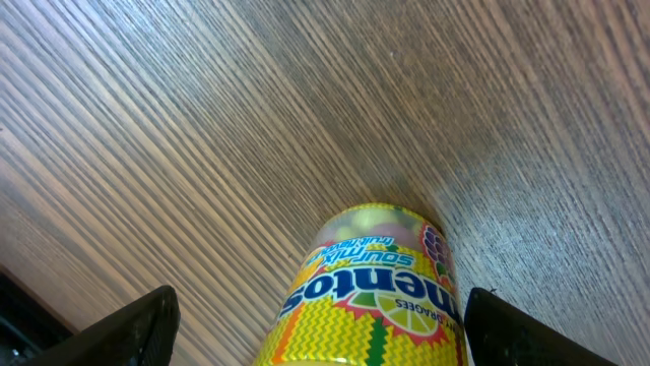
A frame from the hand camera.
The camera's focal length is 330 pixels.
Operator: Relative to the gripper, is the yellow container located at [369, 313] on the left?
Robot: No.
